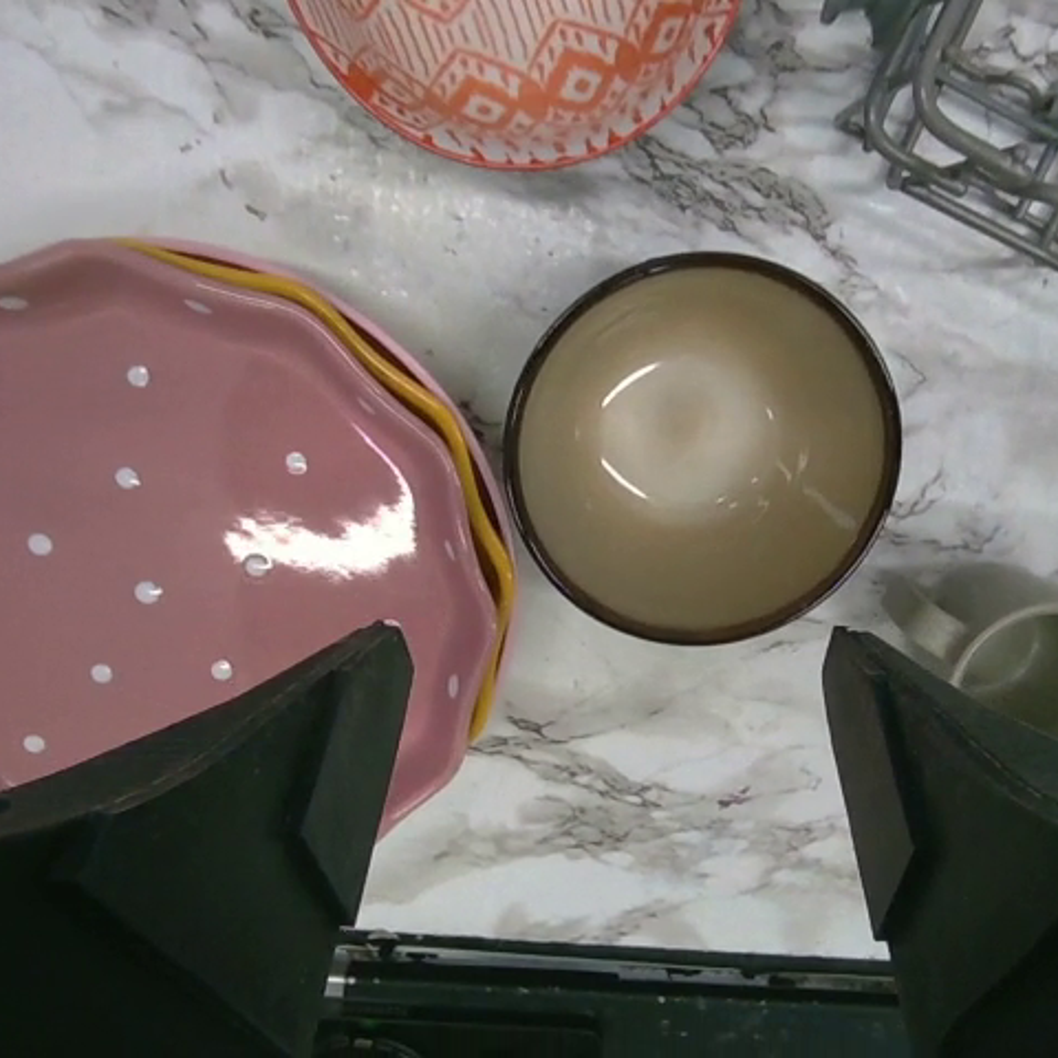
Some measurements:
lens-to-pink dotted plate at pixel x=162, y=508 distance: 0.25 meters
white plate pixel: not in frame
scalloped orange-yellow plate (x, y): x=477, y=530
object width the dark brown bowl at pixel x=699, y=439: 0.11 meters
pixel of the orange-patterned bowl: x=514, y=67
